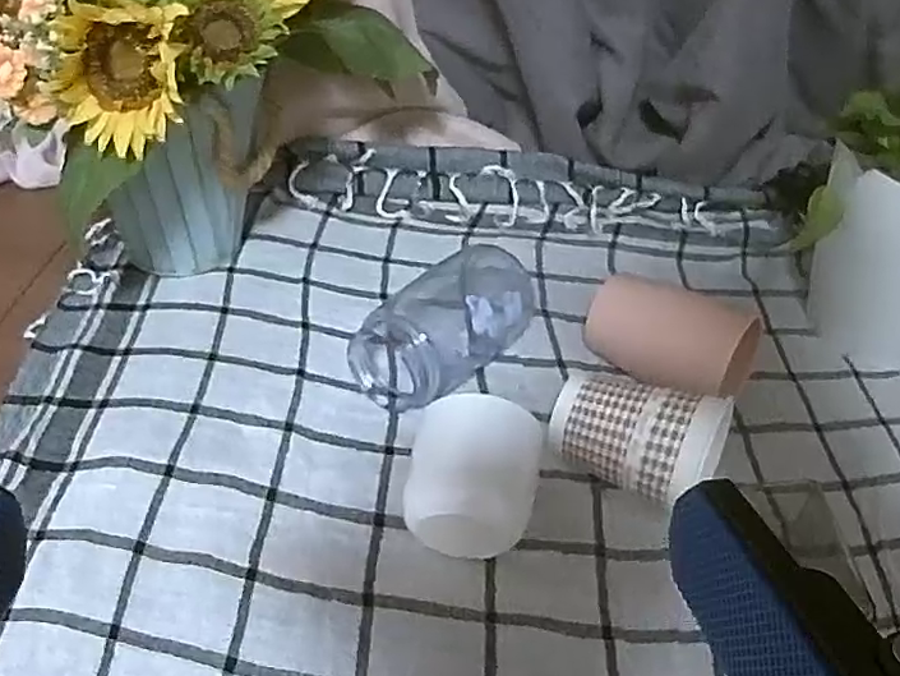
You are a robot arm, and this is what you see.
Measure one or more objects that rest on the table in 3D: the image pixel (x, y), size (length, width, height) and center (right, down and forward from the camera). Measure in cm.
white cup: [469, 491], [6.4, 5.6, 6.5], [1.2, 7.5, 38.9] cm

